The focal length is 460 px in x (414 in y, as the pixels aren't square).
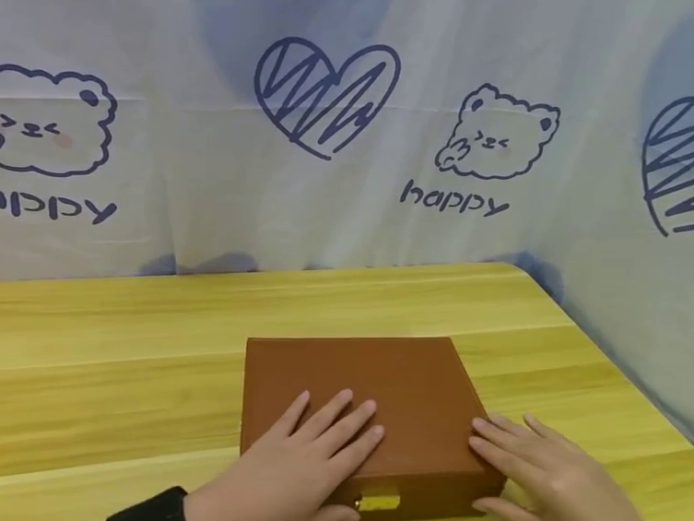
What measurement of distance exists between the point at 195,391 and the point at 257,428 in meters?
0.139

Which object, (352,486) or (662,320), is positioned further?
(662,320)

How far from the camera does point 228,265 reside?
0.725 m

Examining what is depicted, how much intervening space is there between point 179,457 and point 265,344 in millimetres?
138

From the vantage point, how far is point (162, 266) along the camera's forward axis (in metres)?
0.698

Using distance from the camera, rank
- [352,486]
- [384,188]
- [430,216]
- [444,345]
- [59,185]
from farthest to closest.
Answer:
[430,216], [384,188], [59,185], [444,345], [352,486]

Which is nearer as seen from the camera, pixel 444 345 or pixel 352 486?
pixel 352 486

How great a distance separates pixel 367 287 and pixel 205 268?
0.253 meters

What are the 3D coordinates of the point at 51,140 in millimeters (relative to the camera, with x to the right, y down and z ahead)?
(-349, -157, 536)

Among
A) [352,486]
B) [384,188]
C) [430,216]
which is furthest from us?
[430,216]

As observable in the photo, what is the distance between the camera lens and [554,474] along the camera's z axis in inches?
13.87

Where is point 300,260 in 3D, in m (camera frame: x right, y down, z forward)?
(-0.077, -0.001, 0.754)

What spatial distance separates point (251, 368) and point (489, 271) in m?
0.515

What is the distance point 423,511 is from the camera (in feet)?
1.341

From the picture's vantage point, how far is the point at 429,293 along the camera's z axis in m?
0.723

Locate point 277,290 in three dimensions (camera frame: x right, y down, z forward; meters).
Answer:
(-0.102, 0.048, 0.683)

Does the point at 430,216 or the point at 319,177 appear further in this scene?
the point at 430,216

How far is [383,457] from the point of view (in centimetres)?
39.6

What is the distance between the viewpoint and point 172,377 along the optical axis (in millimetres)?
524

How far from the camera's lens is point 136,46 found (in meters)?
0.487

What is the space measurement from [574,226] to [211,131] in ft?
1.836

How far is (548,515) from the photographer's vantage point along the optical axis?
1.132 ft

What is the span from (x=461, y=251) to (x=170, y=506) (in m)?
0.651
